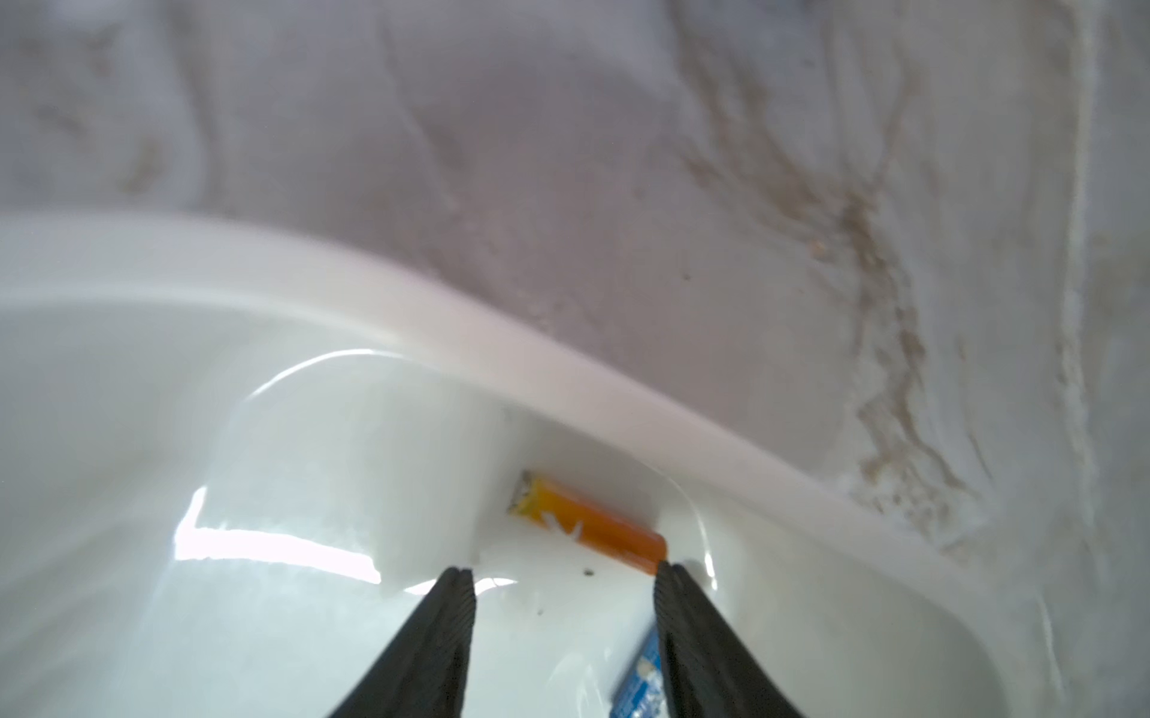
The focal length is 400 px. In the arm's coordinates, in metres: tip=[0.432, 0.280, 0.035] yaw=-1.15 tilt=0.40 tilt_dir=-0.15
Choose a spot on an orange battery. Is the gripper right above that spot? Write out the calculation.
Orange battery: at (589, 526)
Where the gripper would land: (558, 553)
Gap right in the picture ≈ 0.006 m
Gap up in the picture ≈ 0.009 m
Picture right, in the arm's axes = (cos(yaw), sin(yaw)) = (cos(-1.15), sin(-1.15)) = (0.408, -0.913)
Picture up, in the arm's axes = (-sin(yaw), cos(yaw)) = (0.913, 0.408)
Move = gap right × picture right + gap up × picture up = 0.006 × (0.408, -0.913) + 0.009 × (0.913, 0.408) = (0.011, -0.002) m
New position = tip + move = (0.432, 0.280) + (0.011, -0.002) = (0.443, 0.278) m
Distance to move = √(0.011² + (-0.002)²) = 0.011 m
Lined up (within 0.02 m)? 0.011 < 0.02, so yes
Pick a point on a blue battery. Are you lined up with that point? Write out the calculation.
Blue battery: at (637, 678)
Where the gripper would land: (558, 553)
Gap right in the picture ≈ 0.023 m
Gap up in the picture ≈ -0.039 m
Picture right, in the arm's axes = (cos(yaw), sin(yaw)) = (cos(-1.15), sin(-1.15)) = (0.408, -0.913)
Picture up, in the arm's axes = (-sin(yaw), cos(yaw)) = (0.913, 0.408)
Move = gap right × picture right + gap up × picture up = 0.023 × (0.408, -0.913) + (-0.039) × (0.913, 0.408) = (-0.026, -0.037) m
New position = tip + move = (0.432, 0.280) + (-0.026, -0.037) = (0.406, 0.243) m
Distance to move = √((-0.026)² + (-0.037)²) = 0.045 m
Lined up (within 0.02 m)? 0.045 ≥ 0.02, so no
